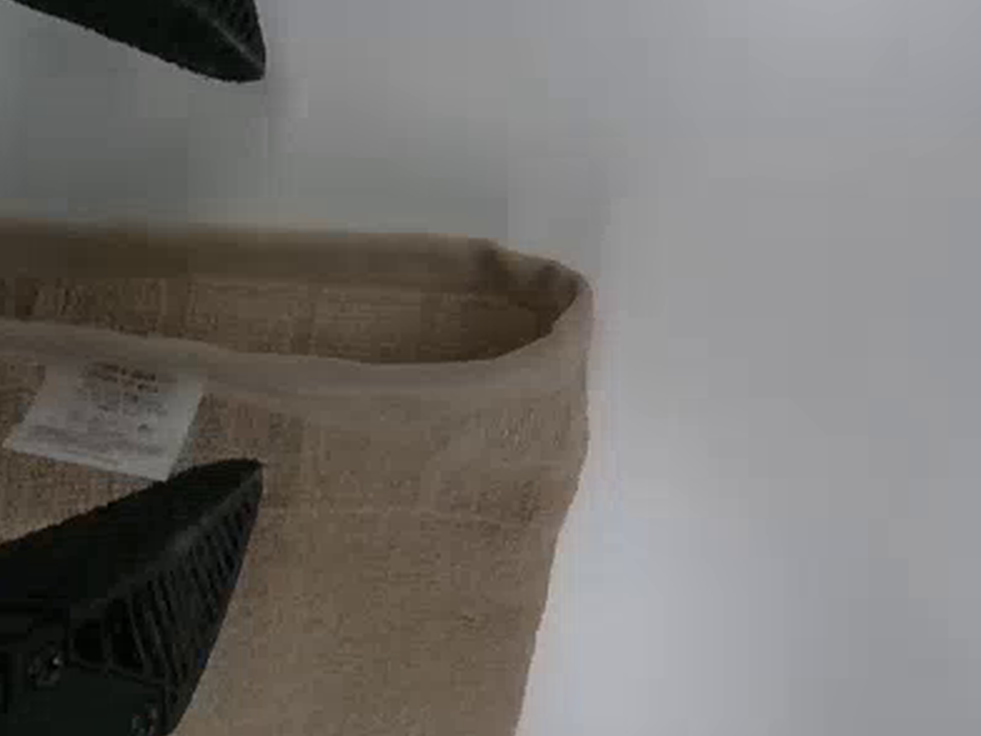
width check, the white label seen at (108, 416) vs 0.8 centimetres: is it wider
Yes
